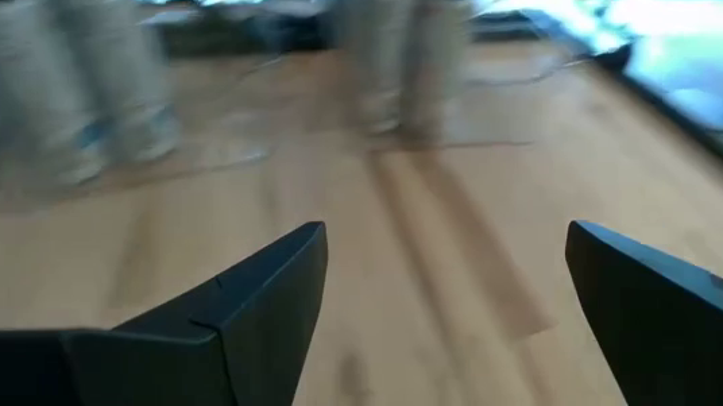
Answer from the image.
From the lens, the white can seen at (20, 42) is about 28.7 cm away.
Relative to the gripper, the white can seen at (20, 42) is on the left.
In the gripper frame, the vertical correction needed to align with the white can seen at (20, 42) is 3.1 cm up.
